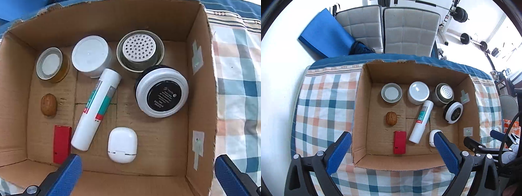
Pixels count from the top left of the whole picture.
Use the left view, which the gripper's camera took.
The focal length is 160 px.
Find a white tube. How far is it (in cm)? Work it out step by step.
Position in the image: (97, 110)
Opposite edges: (86, 105), (104, 114)
Size in the image = √((104 - 86)² + (114 - 105)²) = 20 px
Physical size ≈ 2.9 cm
Distance = focal length · physical size / size in the image = 160 · 2.9 / 20 = 23.2 cm
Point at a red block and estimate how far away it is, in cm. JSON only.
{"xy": [62, 142], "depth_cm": 22.9}
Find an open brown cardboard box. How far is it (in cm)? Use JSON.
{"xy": [200, 94], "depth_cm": 18.1}
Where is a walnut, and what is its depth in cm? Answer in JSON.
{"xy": [48, 104], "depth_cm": 21.9}
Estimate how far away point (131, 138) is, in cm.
21.5
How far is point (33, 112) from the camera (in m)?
0.241
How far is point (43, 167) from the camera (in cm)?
21.2
